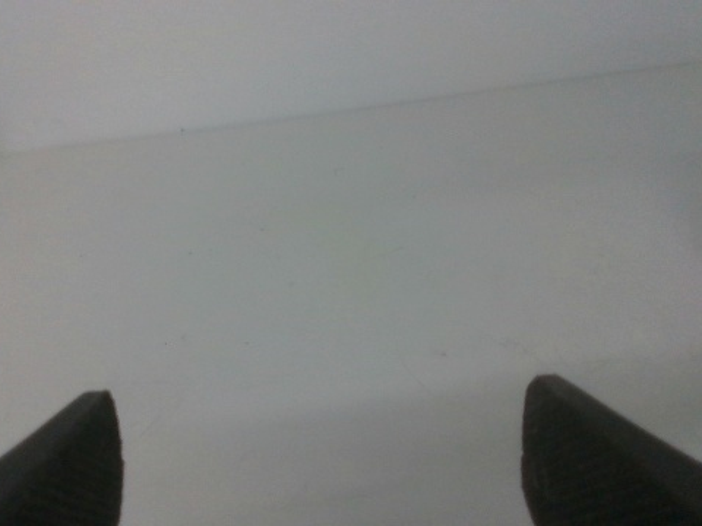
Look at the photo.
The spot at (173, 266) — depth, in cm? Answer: 43.3 centimeters
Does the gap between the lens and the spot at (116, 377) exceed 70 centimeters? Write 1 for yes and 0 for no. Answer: 0
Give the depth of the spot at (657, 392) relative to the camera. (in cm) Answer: 31.4 centimeters
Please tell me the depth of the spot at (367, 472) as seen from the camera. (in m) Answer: 0.287 meters
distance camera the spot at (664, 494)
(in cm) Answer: 7.9 centimeters
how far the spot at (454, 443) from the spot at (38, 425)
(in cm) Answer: 20.2 centimeters
